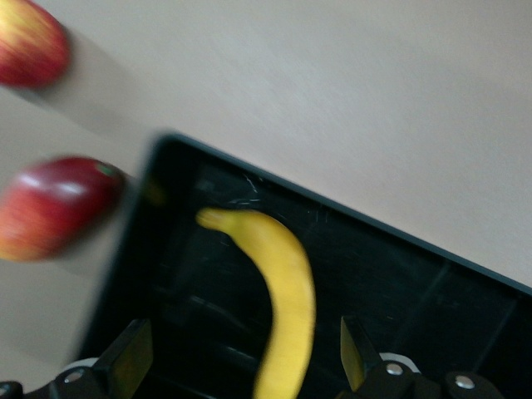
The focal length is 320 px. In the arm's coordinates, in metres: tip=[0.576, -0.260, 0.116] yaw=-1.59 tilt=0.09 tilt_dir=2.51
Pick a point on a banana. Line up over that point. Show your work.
Banana: at (283, 291)
Going straight down, the gripper lands at: (261, 264)
Error right in the picture: about 0.016 m
Error up in the picture: about -0.022 m
Picture right, in the arm's axes = (cos(yaw), sin(yaw)) = (cos(-1.59), sin(-1.59)) = (-0.019, -1.000)
Picture up, in the arm's axes = (-sin(yaw), cos(yaw)) = (1.000, -0.019)
Move = error right * picture right + error up * picture up = 0.016 * (-0.019, -1.000) + (-0.022) * (1.000, -0.019) = (-0.022, -0.016) m
New position = tip + move = (0.576, -0.260) + (-0.022, -0.016) = (0.554, -0.276) m
Distance to move = sqrt((-0.022)^2 + (-0.016)^2) = 0.027 m
Lined up before the move (within 0.02 m)? 0.027 >= 0.02, so no
